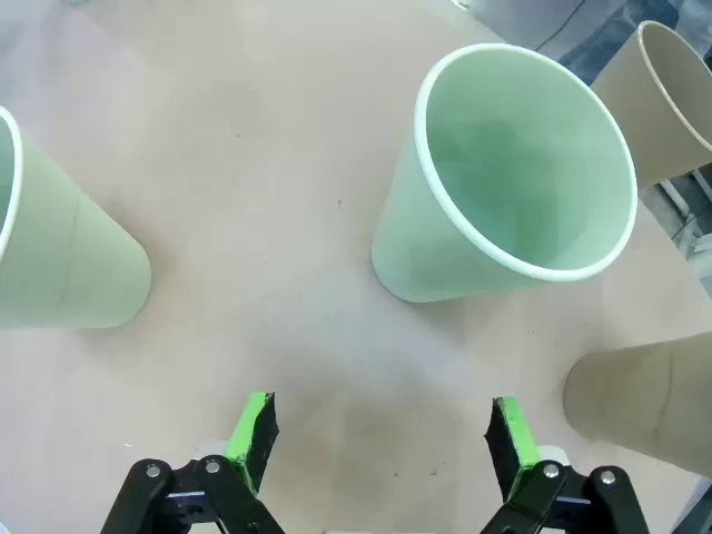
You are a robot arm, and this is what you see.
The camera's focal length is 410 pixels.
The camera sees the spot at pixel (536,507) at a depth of 73mm.
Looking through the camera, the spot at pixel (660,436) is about 137mm away.
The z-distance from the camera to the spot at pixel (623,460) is 225mm.
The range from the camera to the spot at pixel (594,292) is 245mm.
